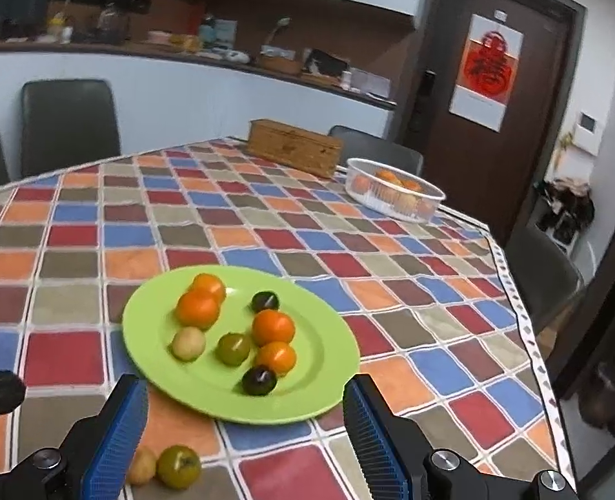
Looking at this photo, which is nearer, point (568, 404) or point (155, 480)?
point (155, 480)

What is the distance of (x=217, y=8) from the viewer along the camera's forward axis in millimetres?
2180

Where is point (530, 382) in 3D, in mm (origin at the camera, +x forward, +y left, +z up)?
(441, -298, -163)

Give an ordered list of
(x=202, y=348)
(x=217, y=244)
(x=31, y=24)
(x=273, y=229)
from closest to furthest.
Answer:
1. (x=202, y=348)
2. (x=217, y=244)
3. (x=273, y=229)
4. (x=31, y=24)

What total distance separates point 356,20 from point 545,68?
1.201 metres

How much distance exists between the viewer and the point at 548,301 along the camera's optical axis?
605 mm

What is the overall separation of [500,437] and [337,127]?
125.6 centimetres

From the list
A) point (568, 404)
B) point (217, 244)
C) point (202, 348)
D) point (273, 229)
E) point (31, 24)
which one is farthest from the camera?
point (568, 404)

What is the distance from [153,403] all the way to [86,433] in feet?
0.676

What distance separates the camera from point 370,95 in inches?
81.19

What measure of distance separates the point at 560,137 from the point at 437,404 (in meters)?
2.216

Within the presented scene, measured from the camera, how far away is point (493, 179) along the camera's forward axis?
228.4cm

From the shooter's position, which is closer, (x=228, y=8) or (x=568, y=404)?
(x=568, y=404)

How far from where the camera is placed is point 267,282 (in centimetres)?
44.1

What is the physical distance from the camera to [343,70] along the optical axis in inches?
82.83

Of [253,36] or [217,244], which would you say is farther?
[253,36]

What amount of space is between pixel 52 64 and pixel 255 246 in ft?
3.263

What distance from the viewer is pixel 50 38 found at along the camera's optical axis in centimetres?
116.1

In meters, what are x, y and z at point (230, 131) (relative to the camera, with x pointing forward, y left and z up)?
(2.152, 0.422, 0.673)

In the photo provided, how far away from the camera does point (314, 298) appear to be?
433mm

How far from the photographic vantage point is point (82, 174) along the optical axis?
0.646 metres

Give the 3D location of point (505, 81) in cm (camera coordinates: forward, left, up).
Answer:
(206.5, -124.1, 102.5)

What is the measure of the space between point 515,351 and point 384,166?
2.227 feet
